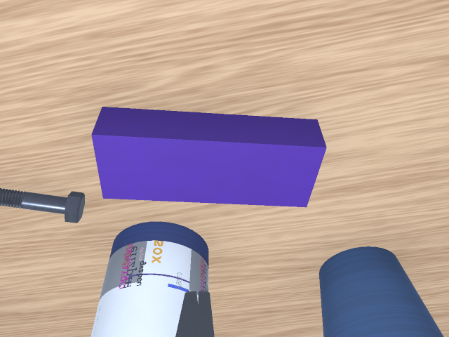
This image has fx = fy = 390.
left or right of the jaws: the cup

right

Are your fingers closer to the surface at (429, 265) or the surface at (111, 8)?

the surface at (111, 8)

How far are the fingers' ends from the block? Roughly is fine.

70 mm

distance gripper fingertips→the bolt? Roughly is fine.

128 mm

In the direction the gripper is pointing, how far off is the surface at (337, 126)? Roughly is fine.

94 mm

